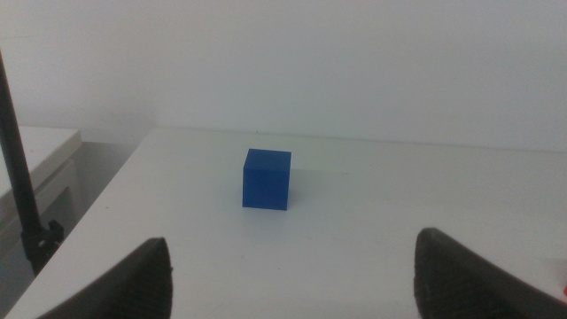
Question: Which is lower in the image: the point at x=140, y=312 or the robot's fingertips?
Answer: The point at x=140, y=312.

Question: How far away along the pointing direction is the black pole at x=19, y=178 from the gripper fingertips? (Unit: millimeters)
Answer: 297 mm.

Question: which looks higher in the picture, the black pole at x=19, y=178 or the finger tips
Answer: The black pole at x=19, y=178.

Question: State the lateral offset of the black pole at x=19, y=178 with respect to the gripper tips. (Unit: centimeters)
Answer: 28.6 cm to the left.

